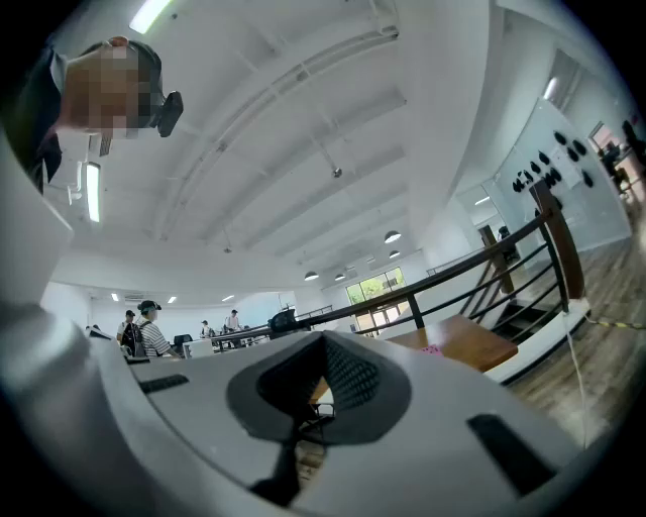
- the spot at [257, 178] camera distance: 2.69 m
- the spot at [251, 151] z-depth: 2.13 m
- the spot at [308, 261] distance to camera: 6.37 m
- the spot at [201, 240] camera range: 3.64 m
- dist the spot at [330, 237] to the spot at [201, 240]: 4.18 m
- additional distance the spot at [330, 237] beyond the spot at [362, 210]: 0.81 m
- measured distance the spot at [216, 241] to the spot at [251, 151]: 3.01 m
- camera-to-spot at [216, 241] distance: 3.98 m
